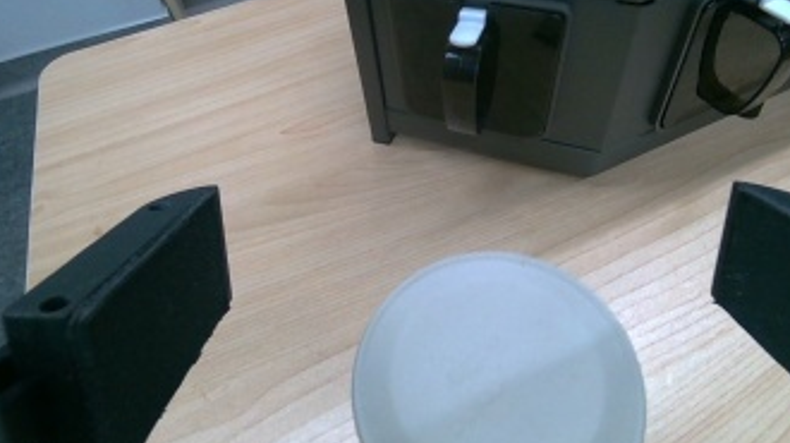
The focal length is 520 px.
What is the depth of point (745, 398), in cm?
22.4
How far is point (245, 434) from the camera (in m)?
0.230
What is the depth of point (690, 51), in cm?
25.0
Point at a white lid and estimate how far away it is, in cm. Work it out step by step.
Pixel: (496, 367)
Opposite edges: (357, 356), (633, 356)
Apparent size = 633 - 357 = 276 px
Actual size ≈ 5.8 cm
Depth = focal length · actual size / apparent size = 520 · 5.8 / 276 = 10.9 cm
